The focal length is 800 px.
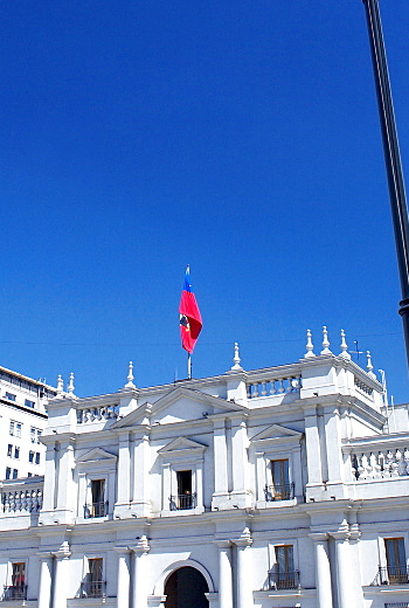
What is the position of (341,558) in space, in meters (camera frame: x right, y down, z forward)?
(6.16, 11.36, 36.05)

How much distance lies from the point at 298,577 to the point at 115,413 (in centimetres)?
1376

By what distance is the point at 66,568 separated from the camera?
143 ft

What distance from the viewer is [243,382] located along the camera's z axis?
137ft

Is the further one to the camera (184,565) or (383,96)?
(184,565)

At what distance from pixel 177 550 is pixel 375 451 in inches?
451

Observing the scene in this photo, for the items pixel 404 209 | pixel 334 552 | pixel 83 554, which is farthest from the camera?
pixel 83 554

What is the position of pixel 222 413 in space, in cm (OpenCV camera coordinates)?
(94, 560, 4113)

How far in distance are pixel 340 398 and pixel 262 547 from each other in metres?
8.19

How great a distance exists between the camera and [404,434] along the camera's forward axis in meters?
37.1

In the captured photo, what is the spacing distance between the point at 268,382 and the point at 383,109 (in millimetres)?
31761

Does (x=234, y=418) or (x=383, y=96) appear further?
(x=234, y=418)

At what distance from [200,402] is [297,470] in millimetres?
6464

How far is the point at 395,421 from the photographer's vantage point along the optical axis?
1812 inches

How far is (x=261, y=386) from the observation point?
41571 mm

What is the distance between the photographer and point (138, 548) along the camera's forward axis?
41.5 metres

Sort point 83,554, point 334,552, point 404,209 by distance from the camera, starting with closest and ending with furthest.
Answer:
point 404,209 → point 334,552 → point 83,554

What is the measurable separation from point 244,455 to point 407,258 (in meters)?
31.8

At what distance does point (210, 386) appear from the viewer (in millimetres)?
42462

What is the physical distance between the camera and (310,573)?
37123 millimetres

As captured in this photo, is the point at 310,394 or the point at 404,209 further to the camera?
the point at 310,394

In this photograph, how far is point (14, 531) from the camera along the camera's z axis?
150 ft

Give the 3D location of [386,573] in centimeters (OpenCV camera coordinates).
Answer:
(800, 1183, 3542)
